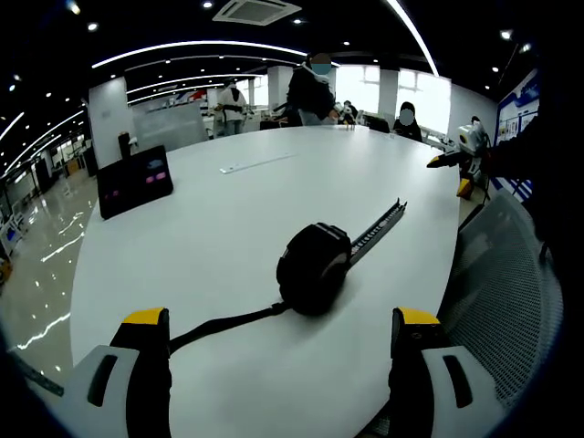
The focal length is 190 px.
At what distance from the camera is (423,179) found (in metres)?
0.593

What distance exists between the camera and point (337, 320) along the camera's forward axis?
7.61 inches

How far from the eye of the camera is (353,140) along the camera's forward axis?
3.544ft

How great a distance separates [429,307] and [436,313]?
0.049 feet

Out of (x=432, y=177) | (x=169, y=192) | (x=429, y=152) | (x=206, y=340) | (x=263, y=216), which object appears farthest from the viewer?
(x=429, y=152)

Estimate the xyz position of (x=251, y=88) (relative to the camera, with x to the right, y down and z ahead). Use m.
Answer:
(-1.228, -4.626, 5.424)

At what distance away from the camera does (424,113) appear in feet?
11.866

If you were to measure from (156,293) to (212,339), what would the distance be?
112 mm

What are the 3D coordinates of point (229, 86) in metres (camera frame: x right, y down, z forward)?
(-0.851, -2.012, 2.252)

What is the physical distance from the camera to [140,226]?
1.081 ft

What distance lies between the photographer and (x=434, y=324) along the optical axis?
7.2cm

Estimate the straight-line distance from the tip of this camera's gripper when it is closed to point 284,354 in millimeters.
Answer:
87

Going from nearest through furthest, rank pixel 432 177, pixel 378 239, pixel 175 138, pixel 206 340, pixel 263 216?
1. pixel 206 340
2. pixel 378 239
3. pixel 263 216
4. pixel 432 177
5. pixel 175 138

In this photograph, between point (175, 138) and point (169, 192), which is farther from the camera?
point (175, 138)

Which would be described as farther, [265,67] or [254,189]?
[265,67]

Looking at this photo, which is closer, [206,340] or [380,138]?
[206,340]

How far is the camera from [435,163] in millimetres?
398

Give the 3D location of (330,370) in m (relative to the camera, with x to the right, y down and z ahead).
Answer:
(0.043, 0.146, 0.145)

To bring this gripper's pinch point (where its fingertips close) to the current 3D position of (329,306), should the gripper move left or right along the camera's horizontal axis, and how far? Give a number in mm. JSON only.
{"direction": "right", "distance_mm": 47}

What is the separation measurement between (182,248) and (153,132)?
1.024 metres

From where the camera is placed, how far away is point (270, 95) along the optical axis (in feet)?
18.148

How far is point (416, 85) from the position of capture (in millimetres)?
3380

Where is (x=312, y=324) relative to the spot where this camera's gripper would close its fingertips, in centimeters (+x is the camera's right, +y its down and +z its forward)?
(2.4, 5.4, 7.4)

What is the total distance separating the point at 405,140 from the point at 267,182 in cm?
168.9

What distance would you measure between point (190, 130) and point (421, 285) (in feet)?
4.345

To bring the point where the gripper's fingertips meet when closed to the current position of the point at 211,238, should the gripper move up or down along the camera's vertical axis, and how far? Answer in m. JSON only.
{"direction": "up", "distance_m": 0.031}

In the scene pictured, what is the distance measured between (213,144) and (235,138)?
17.8 cm
